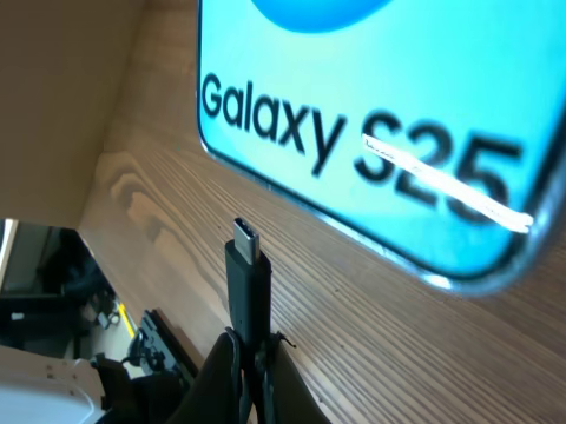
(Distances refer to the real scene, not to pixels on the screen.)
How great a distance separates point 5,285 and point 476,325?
8.784ft

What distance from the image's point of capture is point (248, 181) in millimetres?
486

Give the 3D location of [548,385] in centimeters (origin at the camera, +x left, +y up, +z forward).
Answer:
(-17.6, -11.6, 26.8)

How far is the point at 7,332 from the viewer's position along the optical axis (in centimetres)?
202.1

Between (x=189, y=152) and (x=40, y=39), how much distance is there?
359 mm

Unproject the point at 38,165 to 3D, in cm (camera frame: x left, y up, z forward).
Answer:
(49.5, 9.4, 73.1)

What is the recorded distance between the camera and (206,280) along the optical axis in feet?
1.684

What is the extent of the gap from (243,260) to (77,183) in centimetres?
84.9

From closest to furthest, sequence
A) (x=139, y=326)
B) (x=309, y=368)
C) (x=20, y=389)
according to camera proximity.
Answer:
1. (x=20, y=389)
2. (x=309, y=368)
3. (x=139, y=326)

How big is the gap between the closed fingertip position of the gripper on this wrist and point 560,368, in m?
0.264

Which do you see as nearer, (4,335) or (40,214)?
(40,214)

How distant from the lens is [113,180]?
2.448ft

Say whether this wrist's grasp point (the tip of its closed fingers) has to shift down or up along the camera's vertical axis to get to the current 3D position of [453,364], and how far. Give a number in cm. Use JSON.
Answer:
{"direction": "down", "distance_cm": 8.3}

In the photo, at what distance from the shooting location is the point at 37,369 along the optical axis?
1.081 feet

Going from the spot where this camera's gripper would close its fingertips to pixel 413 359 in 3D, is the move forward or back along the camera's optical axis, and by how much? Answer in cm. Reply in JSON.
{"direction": "forward", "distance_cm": 23.1}

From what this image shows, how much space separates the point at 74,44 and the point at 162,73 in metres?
0.180

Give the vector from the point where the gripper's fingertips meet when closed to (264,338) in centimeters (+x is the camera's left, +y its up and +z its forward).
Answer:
(-0.4, 0.6, -0.9)

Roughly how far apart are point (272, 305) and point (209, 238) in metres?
0.145

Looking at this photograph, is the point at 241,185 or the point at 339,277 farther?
the point at 241,185

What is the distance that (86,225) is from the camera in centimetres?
81.0

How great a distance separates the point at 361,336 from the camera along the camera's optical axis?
35.9 centimetres

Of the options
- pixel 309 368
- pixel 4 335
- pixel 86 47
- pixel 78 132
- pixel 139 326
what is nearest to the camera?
pixel 309 368

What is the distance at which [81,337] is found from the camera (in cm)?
232.8

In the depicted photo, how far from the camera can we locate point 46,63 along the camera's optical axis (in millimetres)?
659

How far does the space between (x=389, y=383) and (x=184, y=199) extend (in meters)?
0.377

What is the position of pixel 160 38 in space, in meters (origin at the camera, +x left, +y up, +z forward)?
(0.228, 0.325, 0.693)
